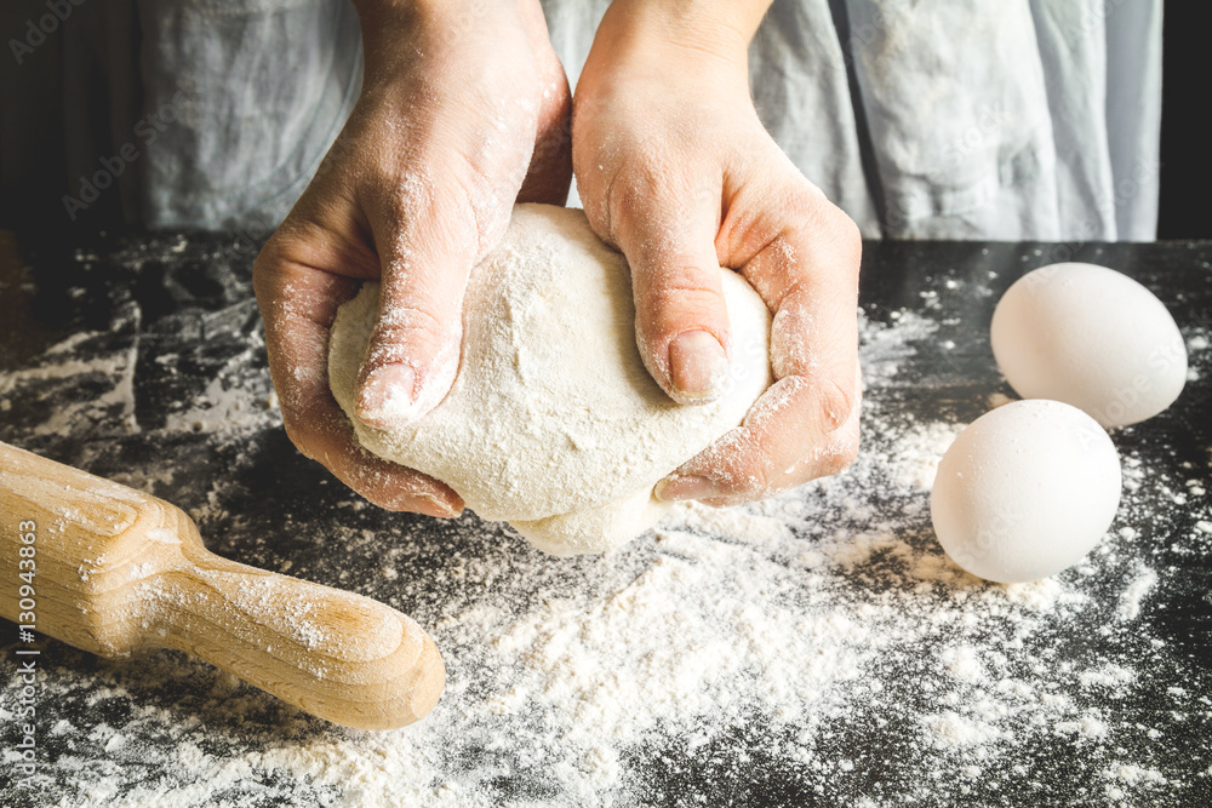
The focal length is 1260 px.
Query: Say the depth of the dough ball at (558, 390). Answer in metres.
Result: approximately 0.312 metres
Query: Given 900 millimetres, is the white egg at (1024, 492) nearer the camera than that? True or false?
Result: true
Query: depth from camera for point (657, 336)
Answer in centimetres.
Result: approximately 30.6 centimetres
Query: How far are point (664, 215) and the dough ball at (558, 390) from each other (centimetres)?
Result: approximately 5.5 centimetres
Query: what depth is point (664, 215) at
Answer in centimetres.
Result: approximately 32.6 centimetres
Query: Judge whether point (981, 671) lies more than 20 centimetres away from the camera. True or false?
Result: true
